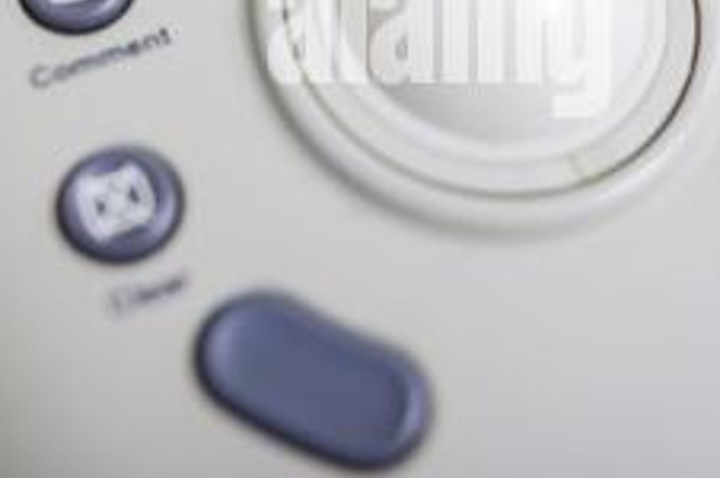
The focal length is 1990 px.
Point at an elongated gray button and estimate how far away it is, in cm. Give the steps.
Pixel: (313, 380)
Edge pixels: (202, 329), (422, 434)
Span in pixels = √((422 - 202)² + (434 - 329)²) = 244 px
Actual span ≈ 2.6 cm
Distance = focal length × actual span / span in pixels = 1990 × 2.6 / 244 = 21.2 cm
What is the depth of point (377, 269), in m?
0.218
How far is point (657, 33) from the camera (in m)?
0.232
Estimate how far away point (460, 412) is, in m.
0.214
